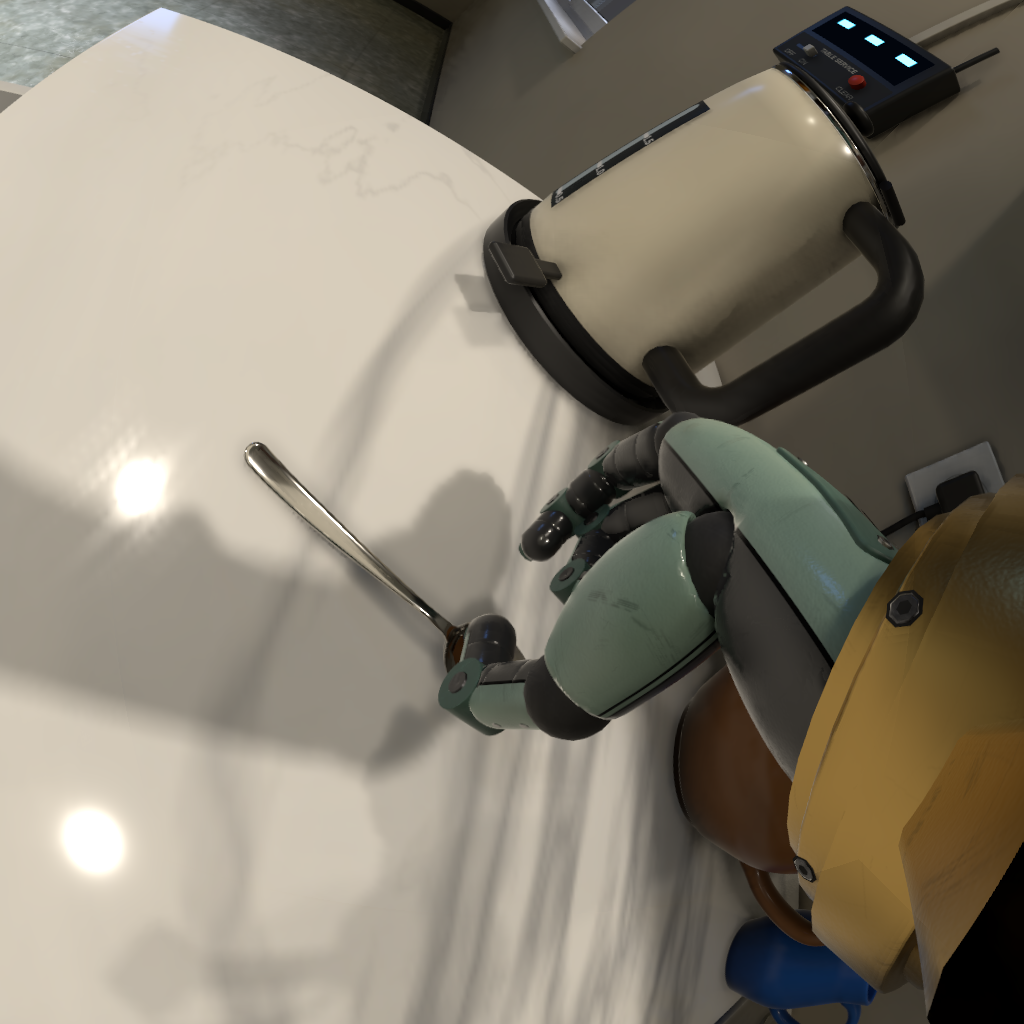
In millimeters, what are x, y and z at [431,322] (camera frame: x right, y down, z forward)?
(-40, -93, 239)

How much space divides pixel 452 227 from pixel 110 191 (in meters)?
0.198

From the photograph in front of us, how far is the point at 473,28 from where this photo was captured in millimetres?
2168

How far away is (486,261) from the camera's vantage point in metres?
0.284

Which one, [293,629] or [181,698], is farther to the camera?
[293,629]

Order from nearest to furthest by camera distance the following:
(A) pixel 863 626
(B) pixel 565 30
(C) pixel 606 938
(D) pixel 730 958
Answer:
(A) pixel 863 626
(C) pixel 606 938
(D) pixel 730 958
(B) pixel 565 30

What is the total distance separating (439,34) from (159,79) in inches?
177.51

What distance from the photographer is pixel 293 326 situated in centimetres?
18.4

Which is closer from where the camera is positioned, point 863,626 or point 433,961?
point 863,626

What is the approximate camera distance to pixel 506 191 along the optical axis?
13.68 inches

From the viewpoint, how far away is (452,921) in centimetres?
14.2

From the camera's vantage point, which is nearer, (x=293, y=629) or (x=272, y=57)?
(x=293, y=629)

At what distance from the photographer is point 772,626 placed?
58 millimetres

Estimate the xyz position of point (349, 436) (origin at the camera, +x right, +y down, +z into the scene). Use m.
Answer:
(-0.062, -0.029, 0.187)

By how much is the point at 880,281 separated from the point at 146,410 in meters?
0.295

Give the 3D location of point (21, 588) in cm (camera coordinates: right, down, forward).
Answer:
(-13.5, 2.1, 9.4)

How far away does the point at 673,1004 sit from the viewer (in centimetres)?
18.6

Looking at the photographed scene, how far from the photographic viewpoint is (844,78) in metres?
0.375

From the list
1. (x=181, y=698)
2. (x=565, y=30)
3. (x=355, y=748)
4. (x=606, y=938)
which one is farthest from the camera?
(x=565, y=30)

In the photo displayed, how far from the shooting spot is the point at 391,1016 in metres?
0.111

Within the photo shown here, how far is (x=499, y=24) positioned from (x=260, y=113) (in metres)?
2.691

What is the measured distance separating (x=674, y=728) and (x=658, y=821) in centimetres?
5.4

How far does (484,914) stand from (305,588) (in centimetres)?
13.8
